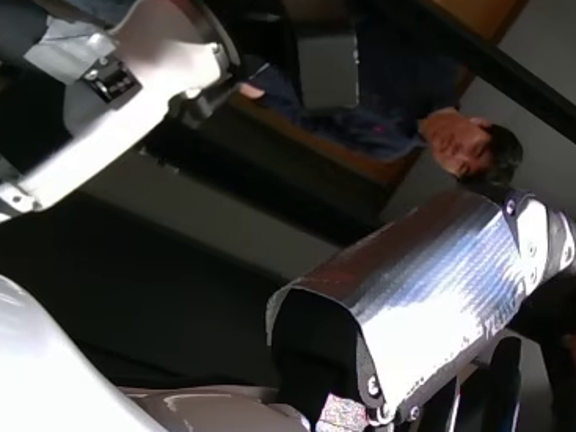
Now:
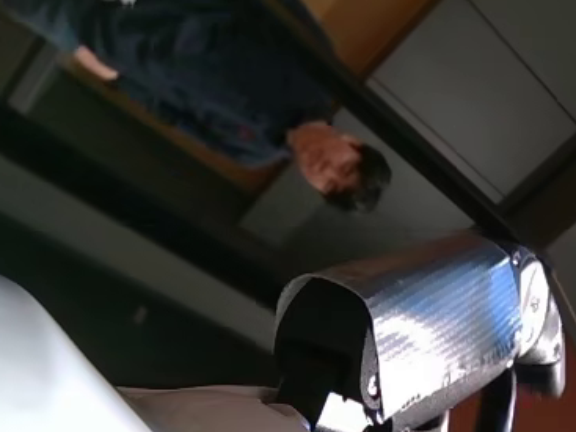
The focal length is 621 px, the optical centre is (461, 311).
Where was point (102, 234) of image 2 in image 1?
[263, 242]
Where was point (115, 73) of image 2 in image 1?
[261, 91]
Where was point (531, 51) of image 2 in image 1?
out of view
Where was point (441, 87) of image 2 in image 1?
[562, 53]
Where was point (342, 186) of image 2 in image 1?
[475, 167]
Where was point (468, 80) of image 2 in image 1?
out of view
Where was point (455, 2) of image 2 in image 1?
out of view
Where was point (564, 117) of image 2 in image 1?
out of view
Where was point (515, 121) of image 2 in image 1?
out of view
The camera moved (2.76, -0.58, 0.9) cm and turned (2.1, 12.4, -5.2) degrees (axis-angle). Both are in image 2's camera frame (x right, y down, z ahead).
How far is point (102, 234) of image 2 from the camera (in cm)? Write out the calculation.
In image 1: (263, 242)
Lens distortion: small
Without the rotation = (263, 242) rotated by (-2.1, -12.4, 5.2) degrees = (110, 234)
Disparity in x = 110 − 102 = 8 px, too small to triangulate
Depth ≈ 202.9 cm
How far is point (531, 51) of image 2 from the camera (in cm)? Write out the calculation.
In image 1: out of view, so can't triangulate
Depth ≈ 227.2 cm
